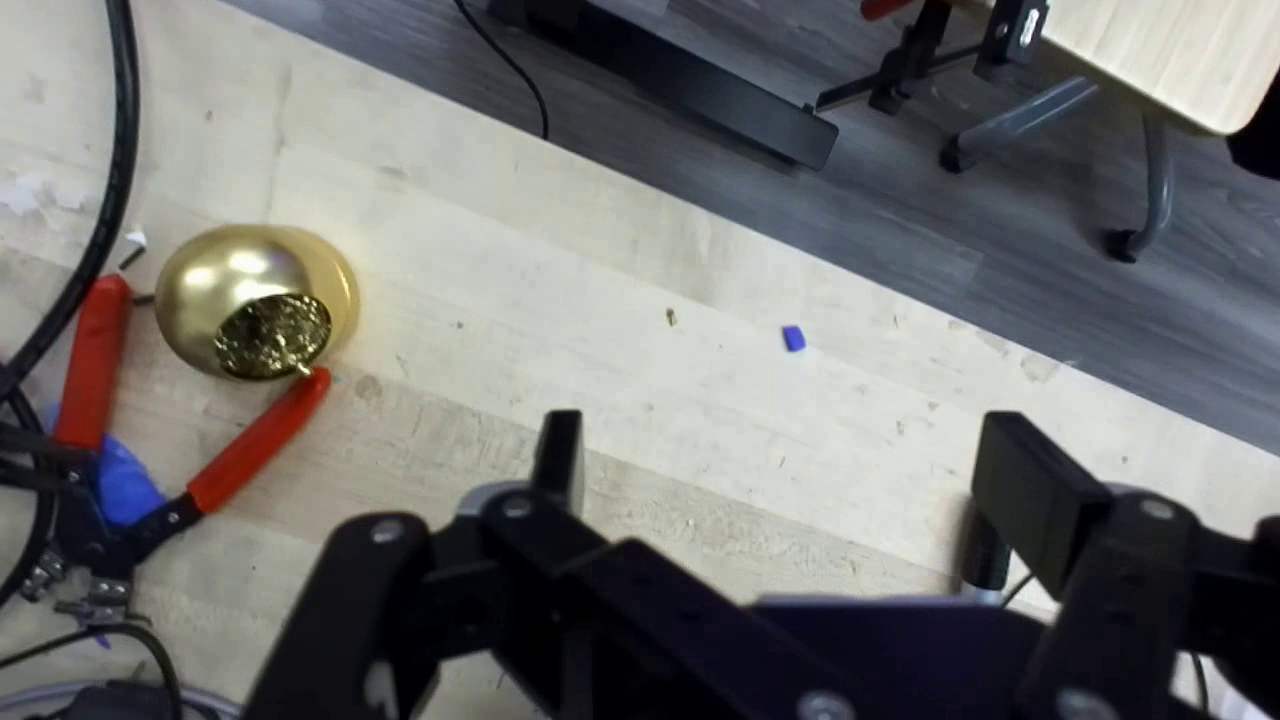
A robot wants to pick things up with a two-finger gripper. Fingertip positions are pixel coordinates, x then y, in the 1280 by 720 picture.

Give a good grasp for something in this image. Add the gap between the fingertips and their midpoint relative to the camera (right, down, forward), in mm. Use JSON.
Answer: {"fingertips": [[236, 400], [284, 204]], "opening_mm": 86, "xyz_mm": [-162, -24, 308]}

